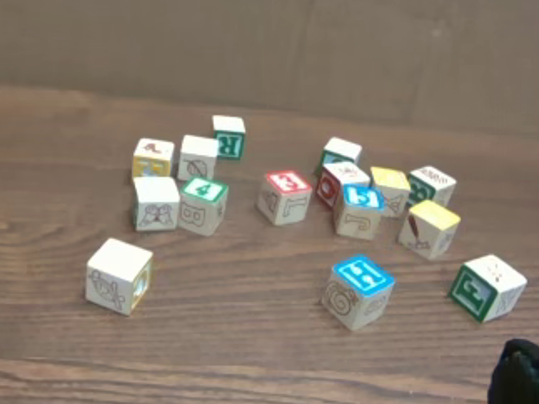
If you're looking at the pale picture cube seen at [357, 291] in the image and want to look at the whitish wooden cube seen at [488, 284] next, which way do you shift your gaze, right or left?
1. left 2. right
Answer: 2. right
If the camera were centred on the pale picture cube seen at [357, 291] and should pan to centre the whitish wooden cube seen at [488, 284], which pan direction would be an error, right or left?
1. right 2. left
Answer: 2. left
